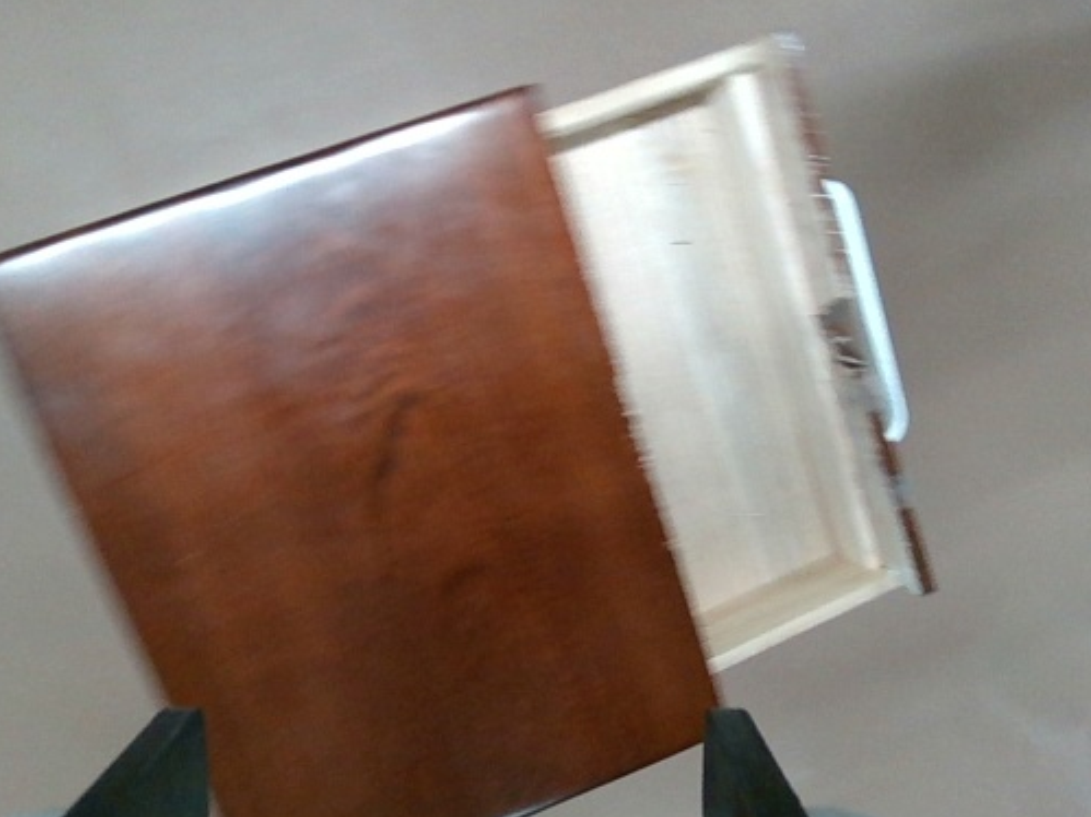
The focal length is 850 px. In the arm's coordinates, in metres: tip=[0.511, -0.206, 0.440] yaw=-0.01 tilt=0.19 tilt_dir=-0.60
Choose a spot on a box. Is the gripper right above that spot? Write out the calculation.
Box: at (353, 492)
Spot straight below the gripper: (407, 449)
Offset right in the picture: about -0.026 m
Offset up in the picture: about -0.018 m
Picture right, in the arm's axes = (cos(yaw), sin(yaw)) = (cos(-0.01), sin(-0.01)) = (1.000, -0.010)
Picture up, in the arm's axes = (-sin(yaw), cos(yaw)) = (0.010, 1.000)
Move = offset right * picture right + offset up * picture up = -0.026 * (1.000, -0.010) + (-0.018) * (0.010, 1.000) = (-0.026, -0.018) m
Target = tip + move = (0.511, -0.206) + (-0.026, -0.018) = (0.485, -0.224) m
Distance to move = sqrt((-0.026)^2 + (-0.018)^2) = 0.032 m
Lined up (within 0.02 m)? 0.032 >= 0.02, so no
